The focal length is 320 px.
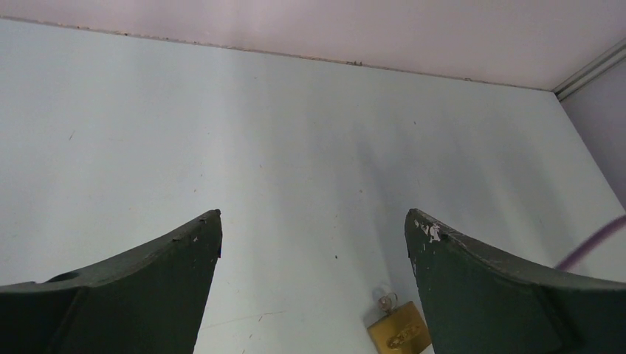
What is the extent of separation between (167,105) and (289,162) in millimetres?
178

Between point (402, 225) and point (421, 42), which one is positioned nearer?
point (402, 225)

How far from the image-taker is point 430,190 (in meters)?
0.49

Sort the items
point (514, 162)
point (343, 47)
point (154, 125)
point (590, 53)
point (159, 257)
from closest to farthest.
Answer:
point (159, 257) → point (154, 125) → point (343, 47) → point (514, 162) → point (590, 53)

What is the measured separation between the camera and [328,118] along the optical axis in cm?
49.7

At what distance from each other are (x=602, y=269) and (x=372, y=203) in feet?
1.41

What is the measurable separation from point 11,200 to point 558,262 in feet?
2.42

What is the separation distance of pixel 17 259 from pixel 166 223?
132 mm

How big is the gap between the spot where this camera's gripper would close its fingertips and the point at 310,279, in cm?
24.8

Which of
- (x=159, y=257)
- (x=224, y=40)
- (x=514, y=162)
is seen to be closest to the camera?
(x=159, y=257)

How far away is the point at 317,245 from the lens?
398 millimetres

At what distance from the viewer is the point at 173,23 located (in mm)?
462

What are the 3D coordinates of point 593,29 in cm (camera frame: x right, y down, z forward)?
(53.6, -28.5, 60.8)

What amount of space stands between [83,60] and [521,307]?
52.5 cm

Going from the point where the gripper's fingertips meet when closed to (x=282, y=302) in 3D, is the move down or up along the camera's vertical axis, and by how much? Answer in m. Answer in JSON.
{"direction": "down", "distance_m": 0.120}

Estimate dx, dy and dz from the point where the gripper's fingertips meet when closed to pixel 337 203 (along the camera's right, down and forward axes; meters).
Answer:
(0.032, 0.017, 0.284)

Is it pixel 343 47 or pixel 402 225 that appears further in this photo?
pixel 343 47

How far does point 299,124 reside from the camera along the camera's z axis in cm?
47.4

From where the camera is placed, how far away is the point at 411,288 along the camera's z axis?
1.346 ft

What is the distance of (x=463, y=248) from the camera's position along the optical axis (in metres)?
0.10

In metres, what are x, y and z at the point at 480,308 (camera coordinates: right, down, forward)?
(0.042, 0.034, 0.081)

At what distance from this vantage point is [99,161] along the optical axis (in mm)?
363

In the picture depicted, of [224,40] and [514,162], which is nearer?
[224,40]

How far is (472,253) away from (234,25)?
0.49 metres

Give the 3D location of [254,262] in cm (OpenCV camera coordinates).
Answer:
(-7.0, 9.8, 36.5)

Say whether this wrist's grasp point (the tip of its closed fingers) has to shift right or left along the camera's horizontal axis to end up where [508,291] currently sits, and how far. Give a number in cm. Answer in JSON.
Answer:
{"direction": "right", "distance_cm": 4.4}

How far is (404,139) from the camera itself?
0.53 m
